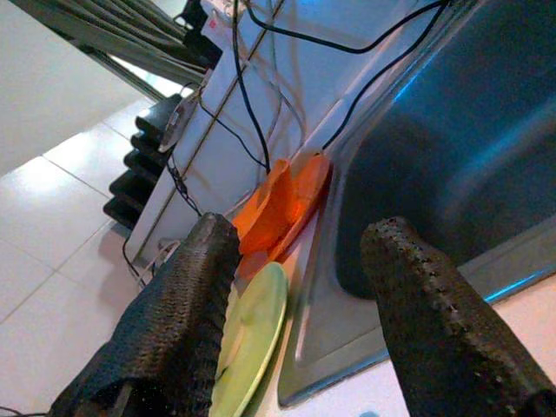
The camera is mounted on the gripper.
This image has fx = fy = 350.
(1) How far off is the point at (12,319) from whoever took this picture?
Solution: 74 cm.
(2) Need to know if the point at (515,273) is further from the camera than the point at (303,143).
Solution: No.
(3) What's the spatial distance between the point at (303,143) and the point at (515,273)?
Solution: 51 cm.
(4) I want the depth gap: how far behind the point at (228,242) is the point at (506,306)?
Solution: 5 cm.
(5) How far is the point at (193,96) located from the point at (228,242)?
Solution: 56 cm.
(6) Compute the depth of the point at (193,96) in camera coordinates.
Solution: 60 cm.
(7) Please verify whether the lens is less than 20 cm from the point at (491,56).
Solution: No.
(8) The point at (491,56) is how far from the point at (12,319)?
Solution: 97 cm.
